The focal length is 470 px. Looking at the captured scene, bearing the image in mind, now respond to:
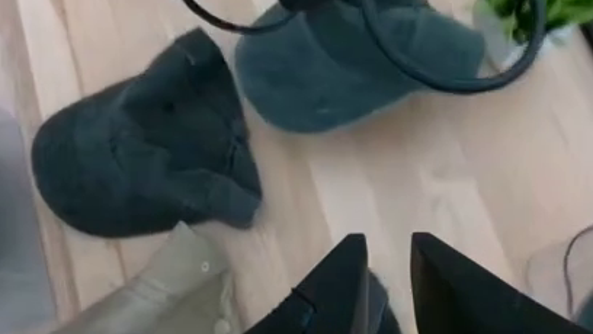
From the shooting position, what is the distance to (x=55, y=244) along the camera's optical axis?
0.459 m

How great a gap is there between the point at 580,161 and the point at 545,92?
75 millimetres

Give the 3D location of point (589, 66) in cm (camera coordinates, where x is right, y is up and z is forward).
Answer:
(28.8, 10.0, 43.7)

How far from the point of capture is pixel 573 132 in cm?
42.4

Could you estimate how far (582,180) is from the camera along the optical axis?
0.412 meters

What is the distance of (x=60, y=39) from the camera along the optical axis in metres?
0.509

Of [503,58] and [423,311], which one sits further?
[503,58]

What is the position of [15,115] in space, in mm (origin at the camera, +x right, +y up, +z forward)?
(-279, 51, 494)

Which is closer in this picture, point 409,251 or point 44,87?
point 409,251

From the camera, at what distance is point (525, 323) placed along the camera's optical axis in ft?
0.197

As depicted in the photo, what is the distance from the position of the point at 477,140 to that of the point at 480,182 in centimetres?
4.1

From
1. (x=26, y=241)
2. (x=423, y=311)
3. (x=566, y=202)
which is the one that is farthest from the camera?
(x=26, y=241)

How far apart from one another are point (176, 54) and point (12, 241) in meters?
0.235

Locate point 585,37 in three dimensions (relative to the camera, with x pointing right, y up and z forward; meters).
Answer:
(0.287, 0.130, 0.442)

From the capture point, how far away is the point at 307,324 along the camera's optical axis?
2.52 inches

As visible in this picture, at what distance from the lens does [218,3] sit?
49.9cm

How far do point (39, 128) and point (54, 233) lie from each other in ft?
0.323

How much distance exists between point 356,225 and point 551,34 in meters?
0.232

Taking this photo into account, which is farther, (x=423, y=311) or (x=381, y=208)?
(x=381, y=208)

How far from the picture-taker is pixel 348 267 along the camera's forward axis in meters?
0.084

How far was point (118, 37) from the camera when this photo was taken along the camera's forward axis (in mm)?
503

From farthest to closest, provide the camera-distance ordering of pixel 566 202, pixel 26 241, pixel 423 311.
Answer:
pixel 26 241 → pixel 566 202 → pixel 423 311

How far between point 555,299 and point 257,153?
0.299 metres
